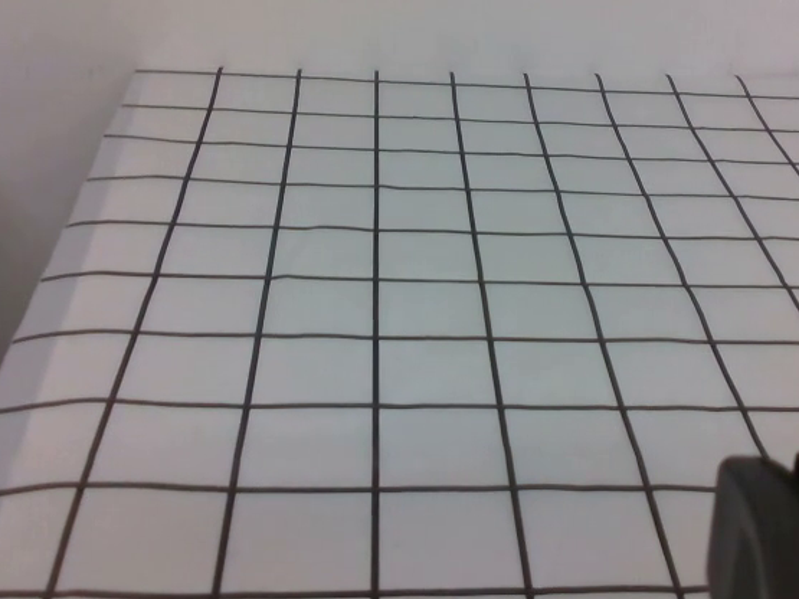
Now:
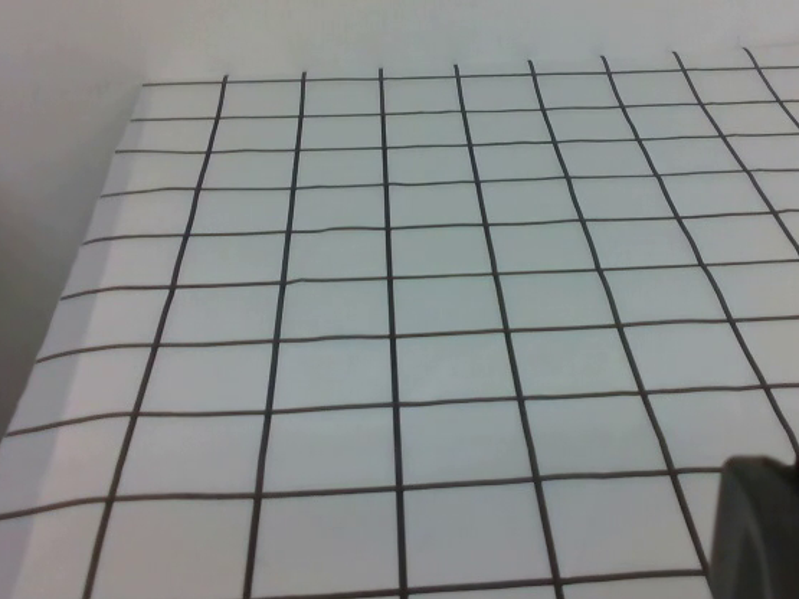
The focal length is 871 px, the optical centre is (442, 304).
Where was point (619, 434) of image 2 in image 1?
[597, 448]
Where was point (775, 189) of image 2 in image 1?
[760, 216]
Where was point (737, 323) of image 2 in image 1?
[718, 345]
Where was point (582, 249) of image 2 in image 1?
[568, 263]
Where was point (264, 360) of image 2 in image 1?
[244, 354]
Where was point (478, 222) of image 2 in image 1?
[467, 230]
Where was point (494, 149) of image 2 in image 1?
[486, 158]
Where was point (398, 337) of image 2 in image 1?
[381, 339]
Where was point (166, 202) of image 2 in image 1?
[153, 189]
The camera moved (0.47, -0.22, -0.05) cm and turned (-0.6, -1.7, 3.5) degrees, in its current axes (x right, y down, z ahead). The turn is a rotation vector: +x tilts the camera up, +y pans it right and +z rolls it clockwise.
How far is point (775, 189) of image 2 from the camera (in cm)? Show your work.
Match in image 1: (760, 216)
Lens distortion: small
Without the rotation = (760, 216) rotated by (0.6, 1.7, -3.5) degrees = (784, 185)
Shift in x = 784 - 775 = 9 px, too small to triangulate
Depth ≈ 49.9 cm
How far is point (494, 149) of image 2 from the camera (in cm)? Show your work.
Match in image 1: (486, 158)
Lens distortion: small
Without the rotation = (486, 158) rotated by (0.6, 1.7, -3.5) degrees = (503, 145)
Shift in x = 503 - 494 = 9 px, too small to triangulate
Depth ≈ 52.9 cm
